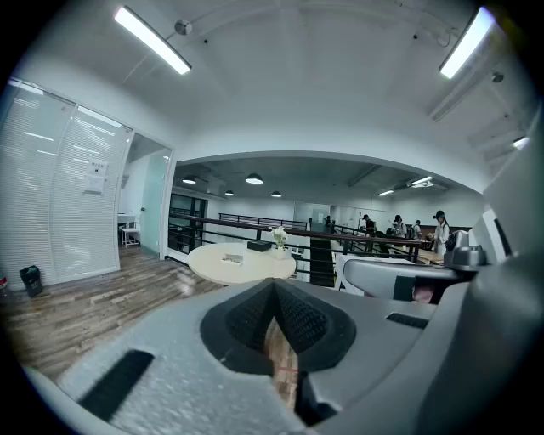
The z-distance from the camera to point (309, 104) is 1.53 m.
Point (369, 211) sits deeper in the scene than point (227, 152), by 3.84 m.
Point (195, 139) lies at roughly 2.06 m from the camera.
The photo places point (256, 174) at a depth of 3.36 m.
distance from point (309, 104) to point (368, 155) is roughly 1.14 m
